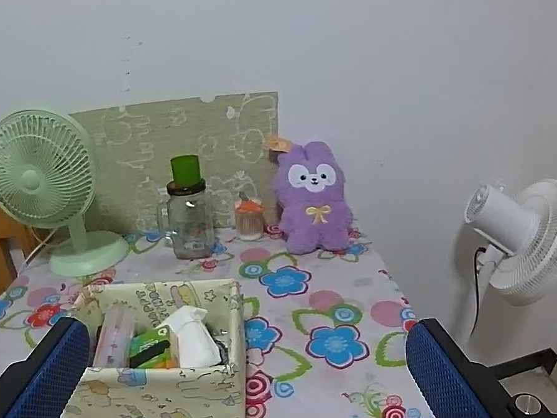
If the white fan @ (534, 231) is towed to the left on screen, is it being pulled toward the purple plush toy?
yes

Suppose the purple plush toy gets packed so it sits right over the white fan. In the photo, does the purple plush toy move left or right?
right

